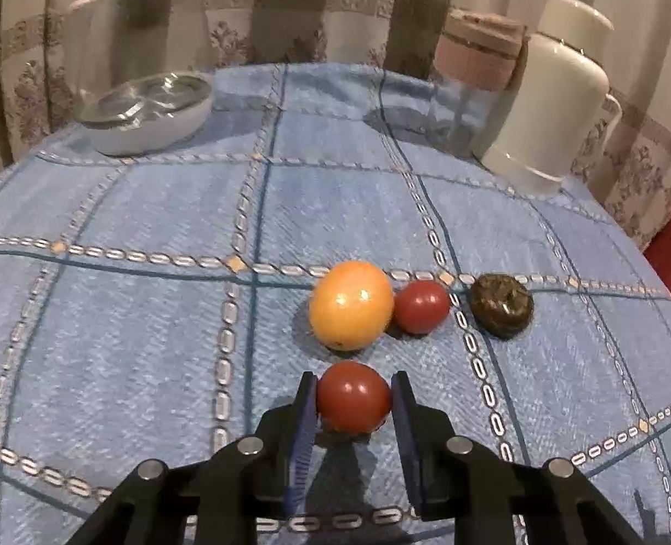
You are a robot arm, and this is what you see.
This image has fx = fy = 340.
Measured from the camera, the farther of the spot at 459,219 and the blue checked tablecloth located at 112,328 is the spot at 459,219.
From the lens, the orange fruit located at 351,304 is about 143 millimetres away.
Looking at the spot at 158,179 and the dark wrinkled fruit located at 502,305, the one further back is the spot at 158,179.
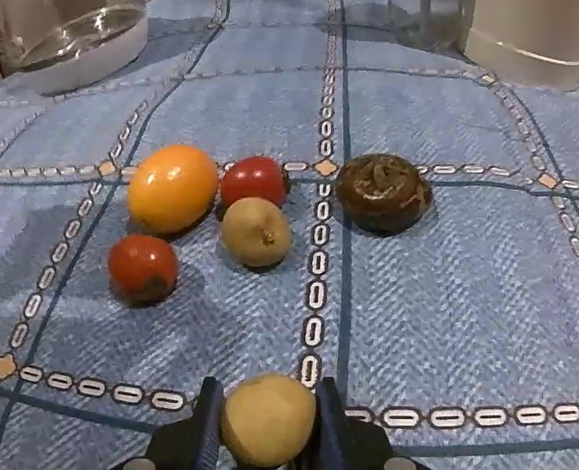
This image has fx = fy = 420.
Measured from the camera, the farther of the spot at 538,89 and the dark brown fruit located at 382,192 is the spot at 538,89.
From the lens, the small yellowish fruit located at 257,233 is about 160 millimetres away.
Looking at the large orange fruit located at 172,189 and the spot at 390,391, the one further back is the large orange fruit located at 172,189.
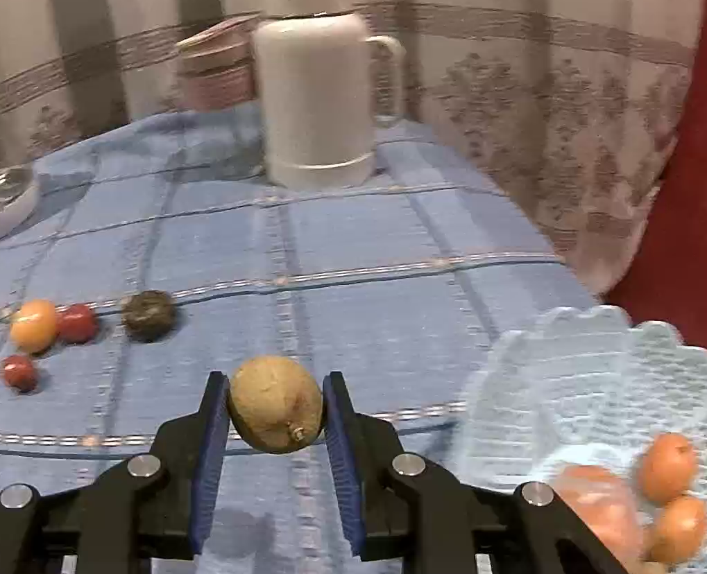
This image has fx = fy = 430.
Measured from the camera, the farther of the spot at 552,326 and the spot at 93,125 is the spot at 93,125.
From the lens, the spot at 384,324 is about 290 millimetres away.
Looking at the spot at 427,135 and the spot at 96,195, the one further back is the spot at 427,135.
